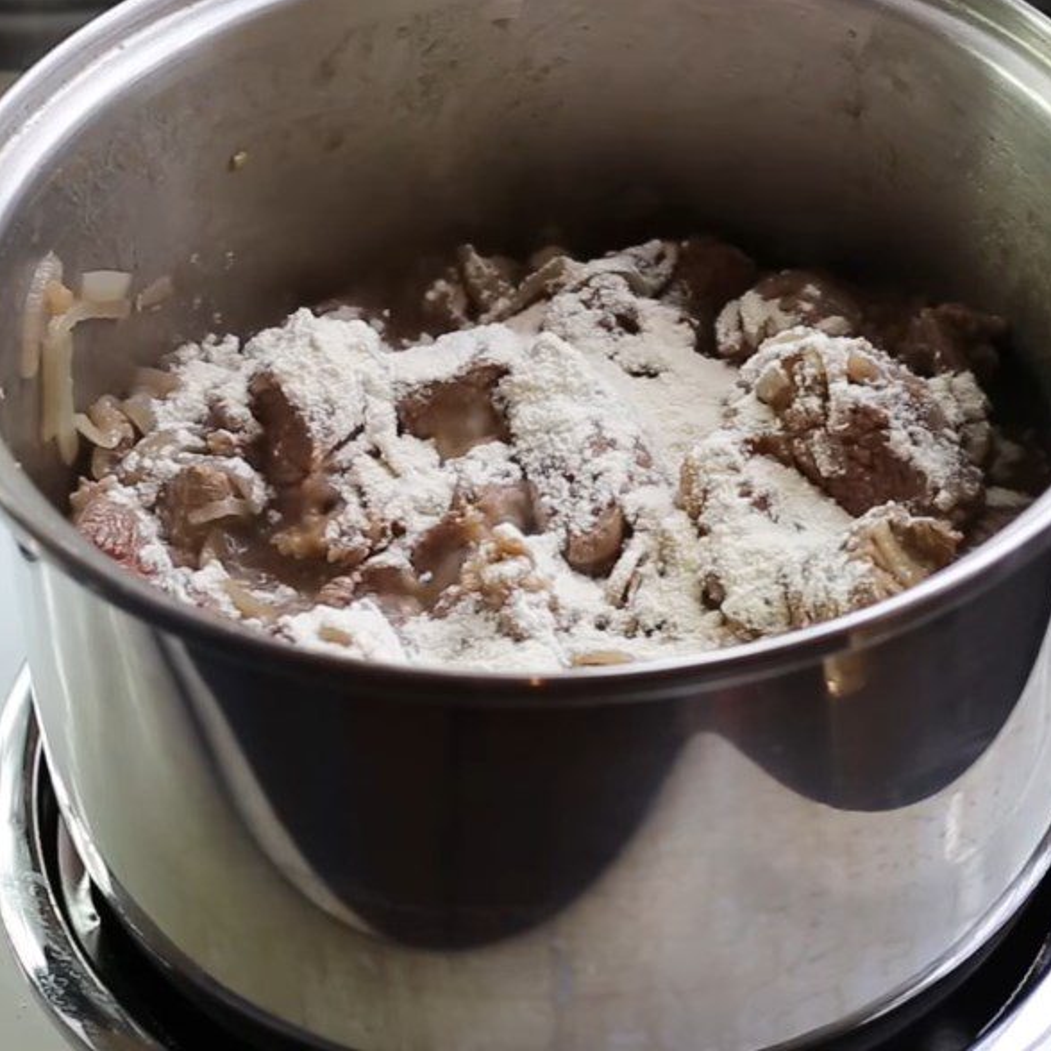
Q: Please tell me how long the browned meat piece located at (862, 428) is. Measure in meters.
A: About 0.051 metres
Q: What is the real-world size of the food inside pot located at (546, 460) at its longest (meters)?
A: About 0.195 metres
